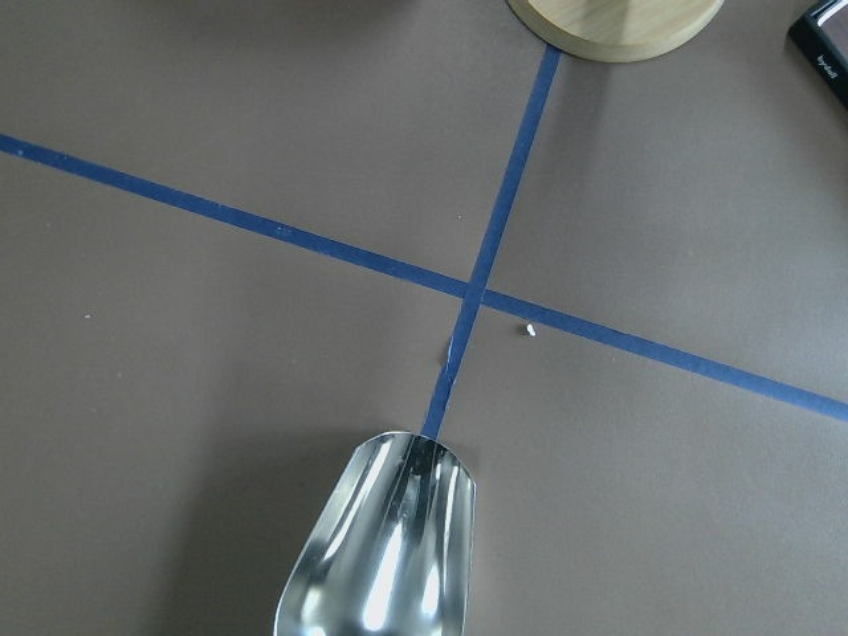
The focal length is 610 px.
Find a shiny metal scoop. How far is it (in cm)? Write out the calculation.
Position in the image: (384, 563)
Edge pixels: (311, 532), (471, 542)
Apparent size = sqrt((471 - 311)^2 + (542 - 532)^2) = 160 px
Real size: about 8.8 cm
Depth = focal length * real size / apparent size = 610 * 8.8 / 160 = 33.5 cm
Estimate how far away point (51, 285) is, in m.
0.361
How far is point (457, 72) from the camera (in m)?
0.371
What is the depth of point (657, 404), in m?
0.358
